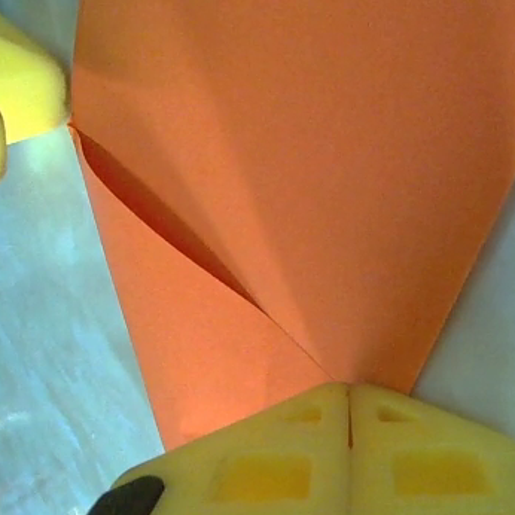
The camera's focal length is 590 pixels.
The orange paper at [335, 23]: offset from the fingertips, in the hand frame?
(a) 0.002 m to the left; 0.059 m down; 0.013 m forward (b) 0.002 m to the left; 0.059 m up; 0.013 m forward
(b) 0.002 m to the left; 0.059 m up; 0.013 m forward
